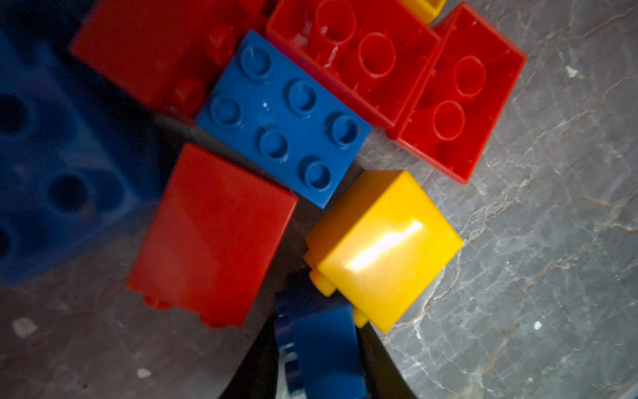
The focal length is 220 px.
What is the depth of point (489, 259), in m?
0.114
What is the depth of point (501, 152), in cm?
10.9
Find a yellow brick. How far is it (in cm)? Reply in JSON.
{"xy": [383, 249], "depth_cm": 6.9}
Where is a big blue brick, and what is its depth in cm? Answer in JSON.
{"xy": [51, 165], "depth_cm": 4.5}
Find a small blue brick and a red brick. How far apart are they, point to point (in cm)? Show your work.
Small blue brick: at (328, 359), depth ≈ 7.0 cm
Red brick: at (210, 234), depth ≈ 5.9 cm
Gap in the image plane ≈ 4.9 cm
Depth gap = 7.0 - 5.9 = 1.1 cm
Straight-line distance = sqrt(gap in the image plane^2 + depth gap^2) = sqrt(4.9^2 + 1.1^2) = 5.0 cm
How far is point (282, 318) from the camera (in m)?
0.073
